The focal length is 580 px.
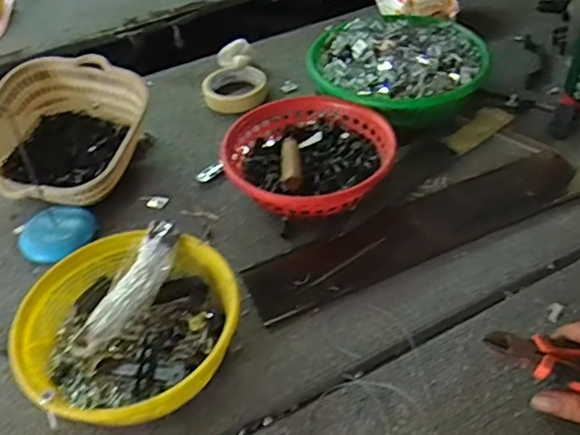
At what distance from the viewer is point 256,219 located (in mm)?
667

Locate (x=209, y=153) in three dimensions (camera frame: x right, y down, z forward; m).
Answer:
(-0.109, -0.087, 0.780)

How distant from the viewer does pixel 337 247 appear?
618mm

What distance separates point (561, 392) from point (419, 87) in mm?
397

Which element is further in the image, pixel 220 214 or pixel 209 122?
pixel 209 122

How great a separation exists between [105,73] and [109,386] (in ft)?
1.386

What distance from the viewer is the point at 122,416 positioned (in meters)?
0.444

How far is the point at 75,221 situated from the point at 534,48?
2.419ft

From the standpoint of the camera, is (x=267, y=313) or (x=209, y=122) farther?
(x=209, y=122)

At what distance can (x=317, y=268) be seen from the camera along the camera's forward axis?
0.607 metres

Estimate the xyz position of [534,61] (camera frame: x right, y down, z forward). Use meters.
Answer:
(0.370, -0.237, 0.892)

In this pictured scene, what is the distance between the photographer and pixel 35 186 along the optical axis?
2.057 ft

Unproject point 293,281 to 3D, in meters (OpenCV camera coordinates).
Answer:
(0.003, 0.066, 0.594)

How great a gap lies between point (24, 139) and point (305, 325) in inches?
18.51

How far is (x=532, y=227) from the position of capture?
0.635 metres

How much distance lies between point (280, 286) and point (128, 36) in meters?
1.014

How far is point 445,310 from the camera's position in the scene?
1.845ft

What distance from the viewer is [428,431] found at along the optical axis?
18.89 inches

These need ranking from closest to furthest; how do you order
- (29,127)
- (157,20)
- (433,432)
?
1. (433,432)
2. (29,127)
3. (157,20)

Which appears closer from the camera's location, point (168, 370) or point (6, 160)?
point (168, 370)

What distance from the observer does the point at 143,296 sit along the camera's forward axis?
1.756ft

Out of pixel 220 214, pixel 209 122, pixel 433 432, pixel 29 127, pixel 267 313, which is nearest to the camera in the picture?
pixel 433 432

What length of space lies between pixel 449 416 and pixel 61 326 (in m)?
0.362
